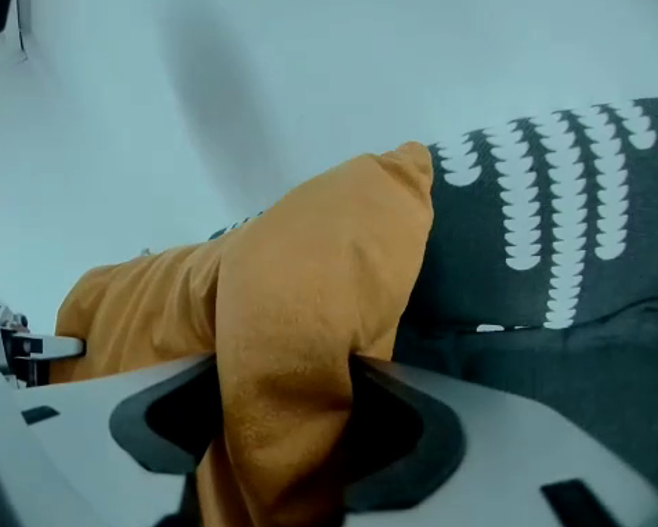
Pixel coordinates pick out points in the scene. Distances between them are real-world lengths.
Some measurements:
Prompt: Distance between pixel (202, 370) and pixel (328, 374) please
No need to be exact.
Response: around 5 cm

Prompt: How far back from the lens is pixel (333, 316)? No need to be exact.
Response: around 8 cm

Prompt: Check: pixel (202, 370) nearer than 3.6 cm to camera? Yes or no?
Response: no

